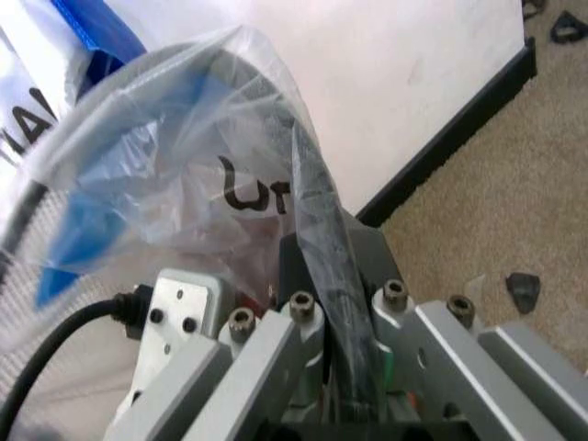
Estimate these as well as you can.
(1) Is the spot at pixel (532,175) farther from the camera than the spot at pixel (375,275), or is it the other way around?
Solution: spot at pixel (532,175)
(2) Distance from camera: which is greater, the spot at pixel (285,54) or the spot at pixel (447,286)?
Solution: spot at pixel (447,286)
(3) depth of the spot at pixel (521,190)
I need it in inches.
Solution: 17.4
(4) Estimate the real-world distance between the spot at pixel (229,143) and the spot at pixel (532,175). I need it in inches.
Solution: 19.7
